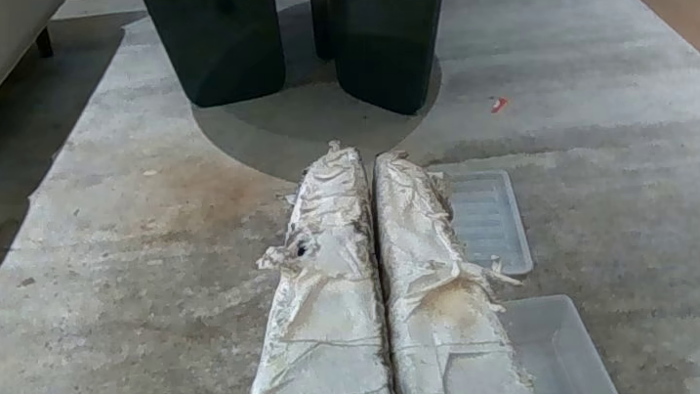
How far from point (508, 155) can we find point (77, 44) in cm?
136.5

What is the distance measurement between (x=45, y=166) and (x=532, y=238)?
103.4 centimetres

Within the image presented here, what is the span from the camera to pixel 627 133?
1303 millimetres

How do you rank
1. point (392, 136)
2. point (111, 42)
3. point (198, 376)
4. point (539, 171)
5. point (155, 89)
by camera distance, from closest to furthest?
point (198, 376)
point (539, 171)
point (392, 136)
point (155, 89)
point (111, 42)

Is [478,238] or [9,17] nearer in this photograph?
[478,238]

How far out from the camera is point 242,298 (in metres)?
1.01

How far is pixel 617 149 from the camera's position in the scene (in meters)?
1.26

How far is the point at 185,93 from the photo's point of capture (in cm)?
149.4

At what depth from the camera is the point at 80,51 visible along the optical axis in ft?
6.08

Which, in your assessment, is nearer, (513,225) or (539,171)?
(513,225)

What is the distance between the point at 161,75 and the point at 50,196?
20.74 inches

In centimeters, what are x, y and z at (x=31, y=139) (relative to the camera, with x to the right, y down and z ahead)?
(-76.3, -13.6, 146.6)

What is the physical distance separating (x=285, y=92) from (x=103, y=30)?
802 mm

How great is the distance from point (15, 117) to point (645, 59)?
1.56m

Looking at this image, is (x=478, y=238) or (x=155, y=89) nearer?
(x=478, y=238)

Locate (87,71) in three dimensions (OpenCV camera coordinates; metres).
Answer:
(-0.739, -0.348, 1.735)

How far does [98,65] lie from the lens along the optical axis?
176.6 centimetres

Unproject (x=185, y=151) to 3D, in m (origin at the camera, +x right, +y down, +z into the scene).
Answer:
(-0.362, -0.098, 1.368)

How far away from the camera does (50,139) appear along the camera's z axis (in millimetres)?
1459

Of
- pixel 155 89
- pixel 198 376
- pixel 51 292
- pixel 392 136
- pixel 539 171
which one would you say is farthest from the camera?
pixel 155 89

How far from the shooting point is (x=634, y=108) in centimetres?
138.4

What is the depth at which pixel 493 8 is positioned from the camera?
6.099 feet

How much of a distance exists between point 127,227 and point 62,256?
126 millimetres
